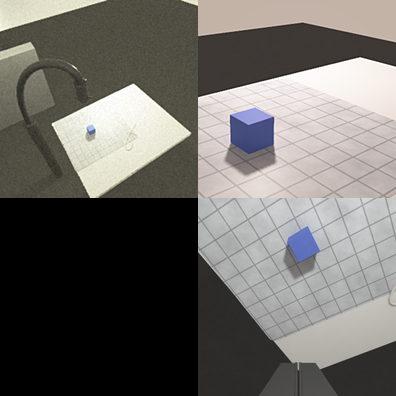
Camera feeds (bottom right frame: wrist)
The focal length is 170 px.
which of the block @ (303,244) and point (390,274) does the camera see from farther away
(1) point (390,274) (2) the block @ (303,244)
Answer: (1)
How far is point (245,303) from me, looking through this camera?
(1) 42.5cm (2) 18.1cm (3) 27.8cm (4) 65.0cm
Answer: (1)
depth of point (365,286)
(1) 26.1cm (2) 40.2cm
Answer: (2)
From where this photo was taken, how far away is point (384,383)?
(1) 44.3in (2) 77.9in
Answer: (2)
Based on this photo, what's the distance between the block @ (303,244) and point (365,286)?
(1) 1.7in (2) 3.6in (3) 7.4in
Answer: (3)
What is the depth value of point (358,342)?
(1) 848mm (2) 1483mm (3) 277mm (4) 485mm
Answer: (4)
